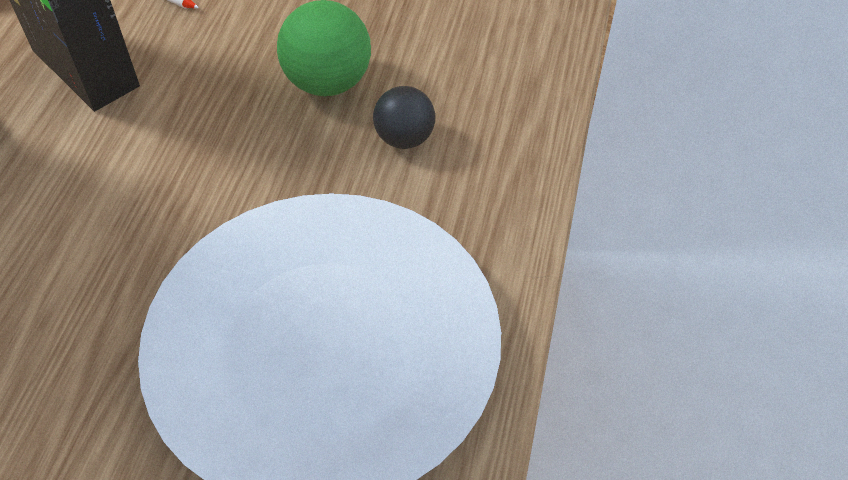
Quick one: depth of the ball at (323, 48) (centimeters)? Digits only. 60.2
the depth at the plate at (320, 344) (centimeters)? Digits only. 52.6
checking depth order, the spot at pixel (713, 109) or the spot at pixel (175, 463) nearer the camera? spot at pixel (175, 463)
From where the camera sits, does the spot at pixel (802, 160) lie nearer than the spot at pixel (425, 354)? Return a boolean. false
the depth at the spot at pixel (96, 39) (centimeters)? Digits only. 60.5
